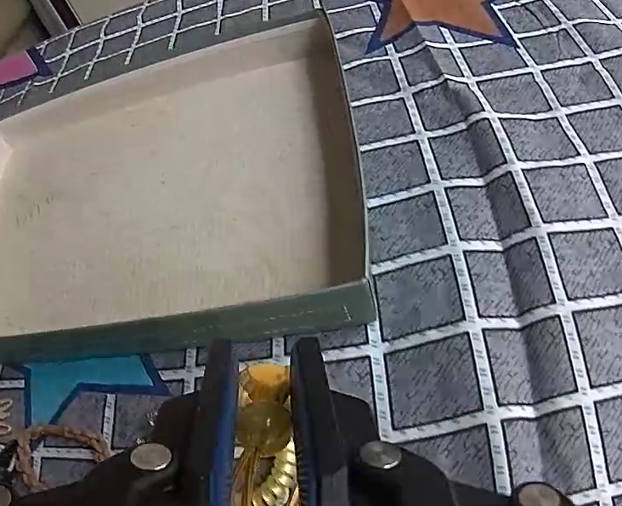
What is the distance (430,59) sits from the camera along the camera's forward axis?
12.15 inches

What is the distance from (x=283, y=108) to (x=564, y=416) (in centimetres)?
23.8

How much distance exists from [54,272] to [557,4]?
1.268 feet

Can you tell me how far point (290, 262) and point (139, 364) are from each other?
9.0cm

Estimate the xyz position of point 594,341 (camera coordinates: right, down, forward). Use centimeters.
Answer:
(11.8, 3.7, 19.2)

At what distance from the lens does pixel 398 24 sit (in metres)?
0.340

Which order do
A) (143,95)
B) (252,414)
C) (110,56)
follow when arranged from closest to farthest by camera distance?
1. (252,414)
2. (143,95)
3. (110,56)

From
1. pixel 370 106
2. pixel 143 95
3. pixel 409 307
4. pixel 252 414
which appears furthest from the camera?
pixel 143 95

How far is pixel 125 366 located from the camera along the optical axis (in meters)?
0.245

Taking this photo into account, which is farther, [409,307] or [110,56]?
[110,56]

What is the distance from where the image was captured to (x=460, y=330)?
0.682ft

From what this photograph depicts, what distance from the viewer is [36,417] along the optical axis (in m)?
0.240

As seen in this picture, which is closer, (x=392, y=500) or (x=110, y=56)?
(x=392, y=500)

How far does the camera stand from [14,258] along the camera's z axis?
1.011 ft

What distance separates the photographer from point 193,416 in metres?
0.087

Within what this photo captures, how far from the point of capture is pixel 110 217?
30.2 centimetres

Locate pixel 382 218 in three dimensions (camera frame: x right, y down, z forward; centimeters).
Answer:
(3.6, -1.7, 25.7)

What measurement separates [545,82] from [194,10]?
323mm

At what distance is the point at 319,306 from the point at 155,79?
9.24 inches

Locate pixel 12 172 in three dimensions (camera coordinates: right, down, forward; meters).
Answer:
(-0.240, -0.064, 0.369)

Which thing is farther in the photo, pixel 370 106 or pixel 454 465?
pixel 370 106

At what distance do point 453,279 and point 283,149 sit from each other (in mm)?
130

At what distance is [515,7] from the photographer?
33.0 cm
